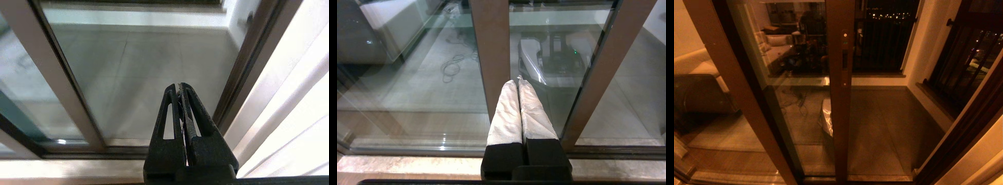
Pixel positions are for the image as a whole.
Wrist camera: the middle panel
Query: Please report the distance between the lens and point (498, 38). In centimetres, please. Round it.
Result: 20 cm
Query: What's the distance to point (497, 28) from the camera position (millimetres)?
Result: 192 mm
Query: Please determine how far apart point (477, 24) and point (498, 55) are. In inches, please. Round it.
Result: 2 in
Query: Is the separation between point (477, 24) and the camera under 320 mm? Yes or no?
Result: yes
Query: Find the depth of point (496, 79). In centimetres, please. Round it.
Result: 26 cm
